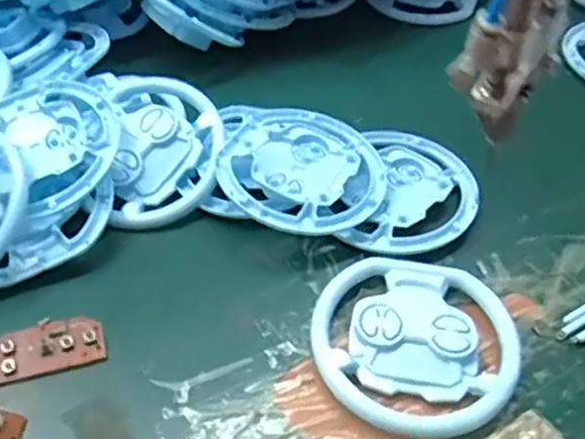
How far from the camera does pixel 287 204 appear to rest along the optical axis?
1.269ft

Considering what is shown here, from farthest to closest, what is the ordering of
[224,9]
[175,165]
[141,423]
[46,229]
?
1. [224,9]
2. [175,165]
3. [46,229]
4. [141,423]

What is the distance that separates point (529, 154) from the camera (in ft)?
2.13

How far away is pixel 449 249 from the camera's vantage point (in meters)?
0.40

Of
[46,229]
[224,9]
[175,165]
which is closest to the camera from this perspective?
[46,229]

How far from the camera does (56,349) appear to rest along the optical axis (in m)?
0.34

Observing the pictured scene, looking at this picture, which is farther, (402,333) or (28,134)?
(28,134)

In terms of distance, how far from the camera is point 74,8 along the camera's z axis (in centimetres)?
49.2

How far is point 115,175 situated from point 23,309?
0.10m

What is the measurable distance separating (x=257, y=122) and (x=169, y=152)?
61 mm

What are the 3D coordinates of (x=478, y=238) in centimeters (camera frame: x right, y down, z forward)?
(11.2, 1.1, 40.8)

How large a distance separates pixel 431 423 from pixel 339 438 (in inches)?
1.73

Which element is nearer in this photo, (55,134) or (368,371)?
(368,371)

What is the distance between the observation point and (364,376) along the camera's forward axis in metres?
0.34

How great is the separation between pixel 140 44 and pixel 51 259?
235mm

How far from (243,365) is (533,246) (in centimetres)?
19.1

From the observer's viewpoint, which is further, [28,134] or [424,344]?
[28,134]

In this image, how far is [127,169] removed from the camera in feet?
1.35

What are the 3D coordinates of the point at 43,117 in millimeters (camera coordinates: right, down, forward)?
(-159, -65, 416)

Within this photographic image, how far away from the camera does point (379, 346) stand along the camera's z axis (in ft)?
1.13

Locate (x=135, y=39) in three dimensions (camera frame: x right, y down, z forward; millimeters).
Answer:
(-128, -147, 535)

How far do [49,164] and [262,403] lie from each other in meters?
0.19

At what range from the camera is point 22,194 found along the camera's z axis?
1.206ft
